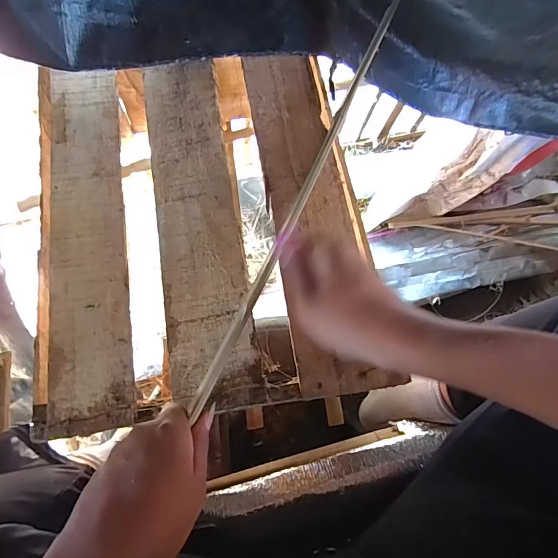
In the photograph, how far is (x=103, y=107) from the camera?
0.442 m

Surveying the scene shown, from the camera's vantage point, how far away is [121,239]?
0.391 metres

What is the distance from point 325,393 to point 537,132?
2.289 ft

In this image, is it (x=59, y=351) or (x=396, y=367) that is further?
(x=59, y=351)

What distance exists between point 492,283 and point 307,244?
3.053ft

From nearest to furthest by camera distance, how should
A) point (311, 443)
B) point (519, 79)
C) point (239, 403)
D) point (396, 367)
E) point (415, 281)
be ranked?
point (396, 367) < point (239, 403) < point (519, 79) < point (311, 443) < point (415, 281)

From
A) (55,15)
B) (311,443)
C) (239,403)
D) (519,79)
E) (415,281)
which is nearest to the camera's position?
(239,403)

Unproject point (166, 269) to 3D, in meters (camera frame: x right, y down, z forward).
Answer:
(-0.117, -0.010, 0.390)

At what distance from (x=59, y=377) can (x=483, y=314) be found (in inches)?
41.78

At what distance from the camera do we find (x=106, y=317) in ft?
1.198

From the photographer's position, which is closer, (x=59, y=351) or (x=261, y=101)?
(x=59, y=351)

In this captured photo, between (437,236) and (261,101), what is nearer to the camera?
(261,101)

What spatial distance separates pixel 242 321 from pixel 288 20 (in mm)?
389

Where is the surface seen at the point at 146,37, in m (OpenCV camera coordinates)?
(-0.158, -0.287, 0.449)

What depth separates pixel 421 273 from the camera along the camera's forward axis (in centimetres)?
105.0

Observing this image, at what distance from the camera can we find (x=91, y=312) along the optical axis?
1.200ft

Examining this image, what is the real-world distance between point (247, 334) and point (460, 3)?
41.1 cm

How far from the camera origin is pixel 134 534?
8.98 inches

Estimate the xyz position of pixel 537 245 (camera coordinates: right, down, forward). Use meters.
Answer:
(0.695, -0.089, 1.048)

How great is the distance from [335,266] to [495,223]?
1.041 meters

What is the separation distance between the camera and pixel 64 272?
1.239 feet

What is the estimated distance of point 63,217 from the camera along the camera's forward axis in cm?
39.9

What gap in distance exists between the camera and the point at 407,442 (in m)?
0.507
